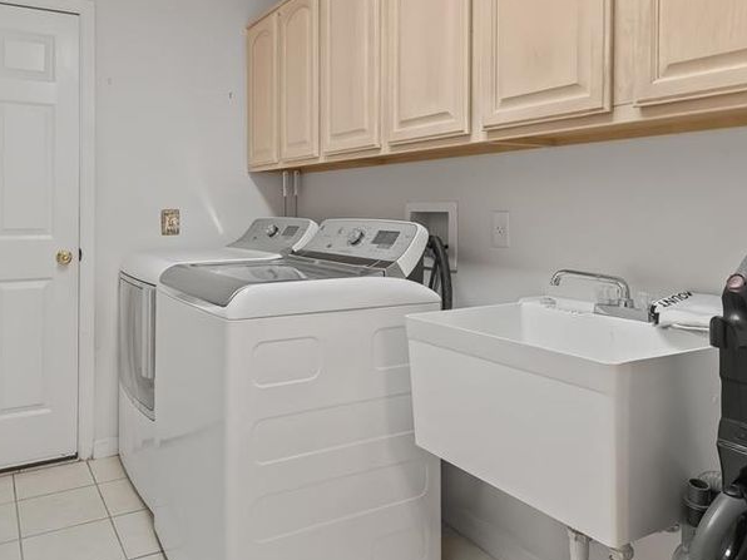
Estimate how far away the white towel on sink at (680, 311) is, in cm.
134.2
